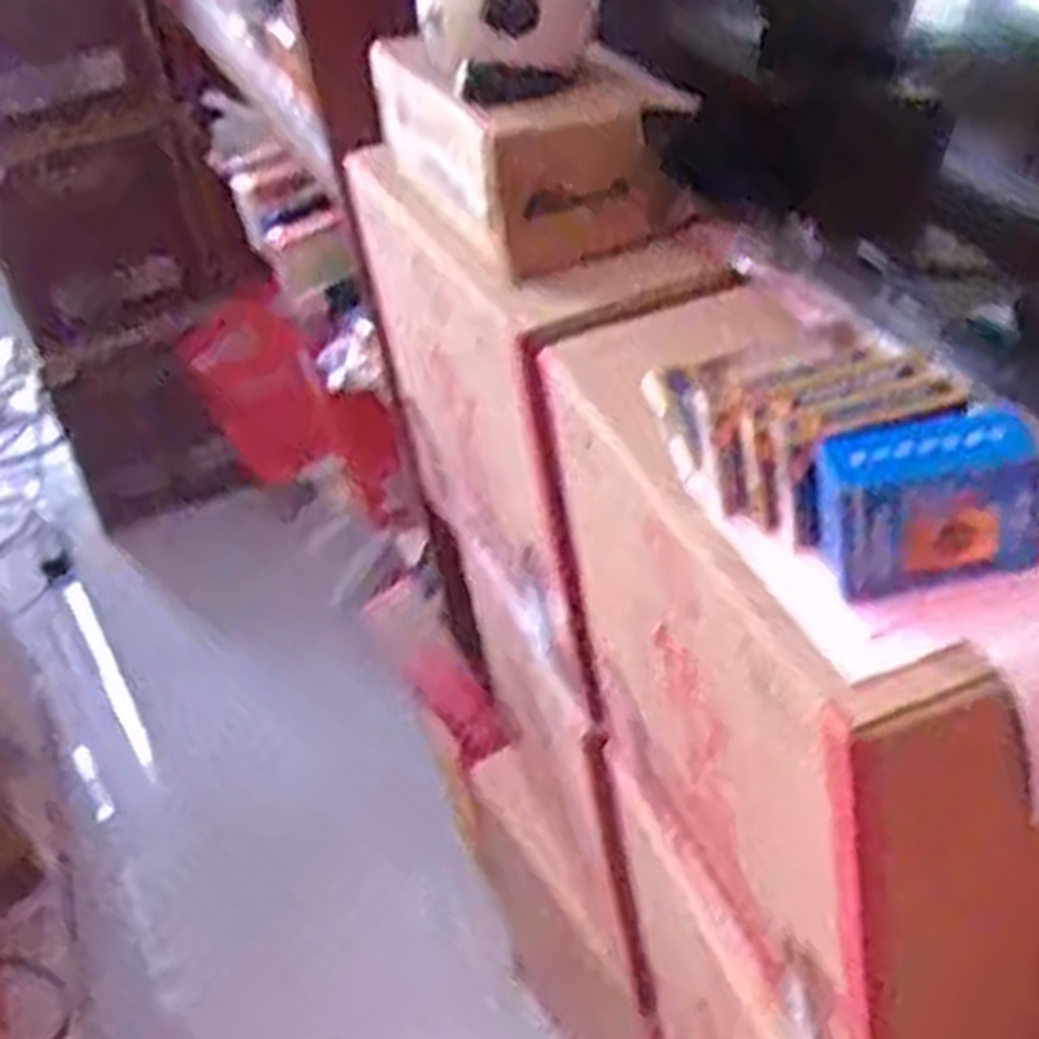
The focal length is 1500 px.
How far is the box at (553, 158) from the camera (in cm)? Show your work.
Endpoints: (376, 105), (697, 105)
Physical size ≈ 21.7 cm
Size in the image = 697 - 376 = 321 px
Depth = focal length · physical size / size in the image = 1500 · 21.7 / 321 = 101.4 cm
